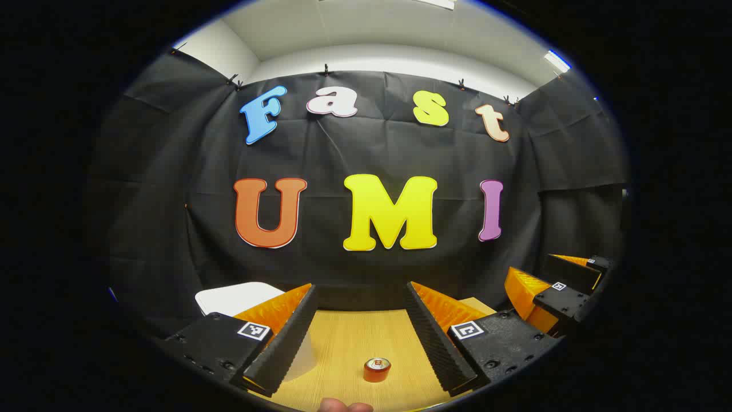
Camera distance of the spot at [365, 135] in cm? Answer in JSON.
Answer:
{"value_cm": 65.6}
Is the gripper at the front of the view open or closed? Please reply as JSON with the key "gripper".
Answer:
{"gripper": "open"}
Could you check which is nearer to the camera, the spot at [336, 90] or the wooden desktop at [343, 344]? Answer in JSON.
Answer:
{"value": "wooden desktop at [343, 344]"}
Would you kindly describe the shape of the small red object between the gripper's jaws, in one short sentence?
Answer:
It is a short, round cylinder.
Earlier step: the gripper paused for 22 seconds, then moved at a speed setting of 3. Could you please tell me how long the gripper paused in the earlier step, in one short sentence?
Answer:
The gripper paused for 22 seconds.
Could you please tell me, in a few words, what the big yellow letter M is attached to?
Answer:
The black cloth backdrop
What's the spatial distance between the spot at [416, 215] and the spot at [297, 102] in cm? Answer in JSON.
Answer:
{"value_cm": 76.2}
